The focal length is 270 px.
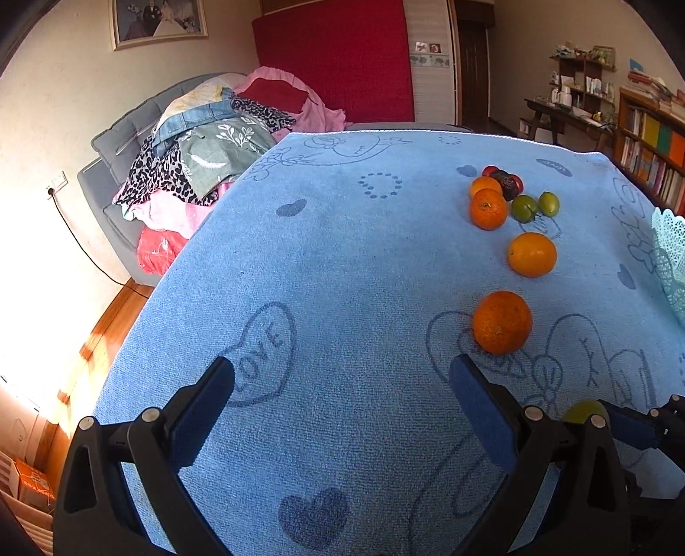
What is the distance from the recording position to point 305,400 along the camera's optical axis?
0.446 feet

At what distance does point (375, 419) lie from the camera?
0.125m

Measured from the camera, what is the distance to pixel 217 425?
125mm

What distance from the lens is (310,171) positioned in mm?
343

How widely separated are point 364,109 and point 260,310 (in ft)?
10.168

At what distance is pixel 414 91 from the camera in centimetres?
254.0

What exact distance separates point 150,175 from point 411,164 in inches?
48.12

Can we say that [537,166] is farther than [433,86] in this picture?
No

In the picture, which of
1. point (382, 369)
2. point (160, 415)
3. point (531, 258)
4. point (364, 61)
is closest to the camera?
point (160, 415)

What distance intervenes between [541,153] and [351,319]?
0.527 m

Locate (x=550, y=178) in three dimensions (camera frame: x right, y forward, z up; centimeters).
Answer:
(32.2, 29.8, 15.6)

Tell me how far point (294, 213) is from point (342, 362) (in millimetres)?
171

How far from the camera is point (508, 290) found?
175mm

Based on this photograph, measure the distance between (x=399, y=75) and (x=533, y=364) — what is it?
10.438ft

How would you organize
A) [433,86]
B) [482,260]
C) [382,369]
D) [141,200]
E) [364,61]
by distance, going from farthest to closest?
1. [433,86]
2. [364,61]
3. [141,200]
4. [482,260]
5. [382,369]

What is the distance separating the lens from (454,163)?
12.98 inches

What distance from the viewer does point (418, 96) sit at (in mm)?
2577

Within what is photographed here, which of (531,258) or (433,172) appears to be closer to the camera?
(531,258)

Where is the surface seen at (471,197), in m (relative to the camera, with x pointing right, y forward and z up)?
(0.135, 0.246, 0.084)

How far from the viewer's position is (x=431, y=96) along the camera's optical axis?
2.565 m

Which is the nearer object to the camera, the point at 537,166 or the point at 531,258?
the point at 531,258

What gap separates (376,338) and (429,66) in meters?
3.546

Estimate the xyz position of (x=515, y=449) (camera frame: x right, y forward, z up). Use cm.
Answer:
(4.9, 5.1, -4.8)
